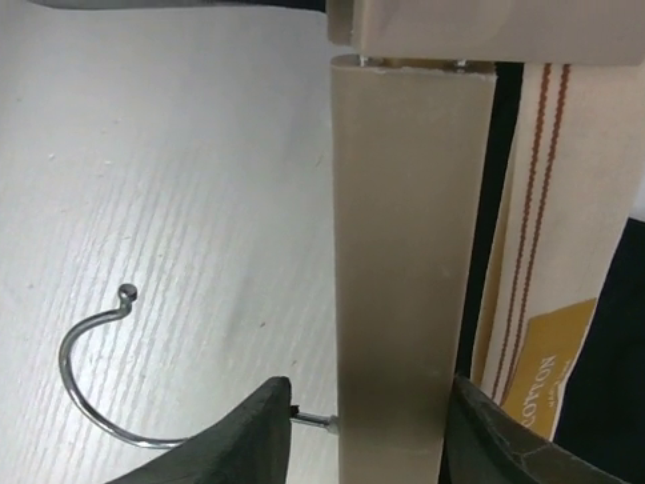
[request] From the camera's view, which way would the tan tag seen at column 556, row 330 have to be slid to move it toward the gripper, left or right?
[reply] left
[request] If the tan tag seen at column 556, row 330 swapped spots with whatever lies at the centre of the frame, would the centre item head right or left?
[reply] right
